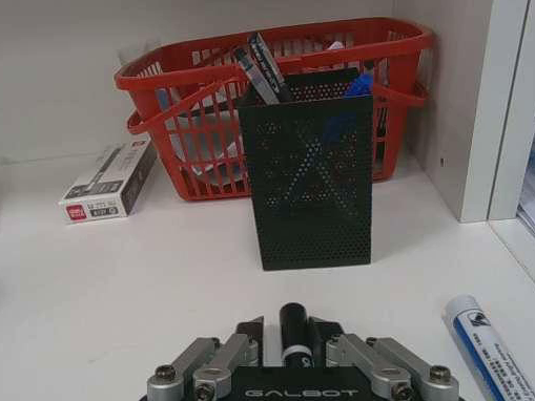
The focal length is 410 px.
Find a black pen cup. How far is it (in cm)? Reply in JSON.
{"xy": [313, 180], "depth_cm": 23.7}
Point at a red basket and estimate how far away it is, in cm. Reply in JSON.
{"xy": [178, 88], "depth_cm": 30.2}
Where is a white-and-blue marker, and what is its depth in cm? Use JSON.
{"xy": [503, 381], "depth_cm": 16.9}
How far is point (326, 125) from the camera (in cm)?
21.9
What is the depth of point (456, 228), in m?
0.290
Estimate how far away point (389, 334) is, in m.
0.217
